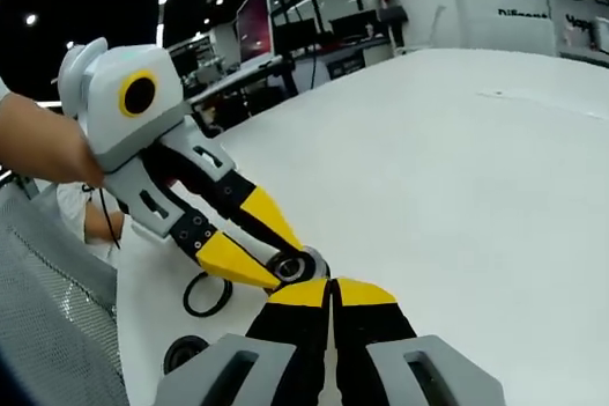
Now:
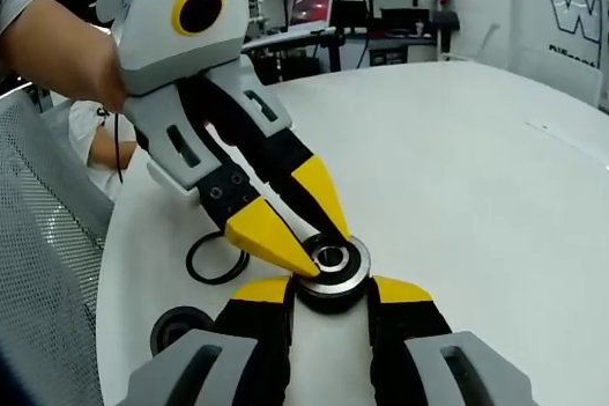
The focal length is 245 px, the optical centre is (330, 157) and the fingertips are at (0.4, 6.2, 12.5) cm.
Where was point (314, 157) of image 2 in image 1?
[258, 188]
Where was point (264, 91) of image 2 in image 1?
[209, 144]
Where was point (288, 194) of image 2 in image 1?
[246, 224]
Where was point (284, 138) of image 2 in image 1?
[230, 178]
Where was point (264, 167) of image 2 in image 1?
[221, 206]
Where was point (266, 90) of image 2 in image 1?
[211, 142]
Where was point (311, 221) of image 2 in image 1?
[270, 242]
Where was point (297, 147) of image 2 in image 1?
[242, 183]
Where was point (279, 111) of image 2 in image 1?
[223, 158]
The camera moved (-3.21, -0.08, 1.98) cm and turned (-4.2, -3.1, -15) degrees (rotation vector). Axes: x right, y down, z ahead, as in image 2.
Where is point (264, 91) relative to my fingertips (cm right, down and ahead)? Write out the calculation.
Match in image 1: (209, 144)
Lens distortion: too large to triangulate
Depth by eye ≈ 13.6 cm
Right of the camera ≈ -3.9 cm
Down from the camera ≈ -3.8 cm
From the fingertips = (right, down, depth) - fingertips = (-3.9, -3.8, 13.6) - (0.4, 6.2, 12.5) = (-4.3, -10.0, 1.1) cm
Would closing now pinch that exact spot? no
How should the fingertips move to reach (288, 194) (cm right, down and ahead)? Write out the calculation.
Match in image 1: (246, 224)
Lens distortion: too large to triangulate
Depth by eye ≈ 13.3 cm
Right of the camera = (x - centre x) * depth / focal length = (288 - 330) * 13.3 / 245 = -2.3 cm
Down from the camera = (y - centre y) * depth / focal length = (194 - 157) * 13.3 / 245 = 2.0 cm
From the fingertips = (right, down, depth) - fingertips = (-2.3, 2.0, 13.3) - (0.4, 6.2, 12.5) = (-2.7, -4.2, 0.8) cm
Would closing now pinch that exact spot? no
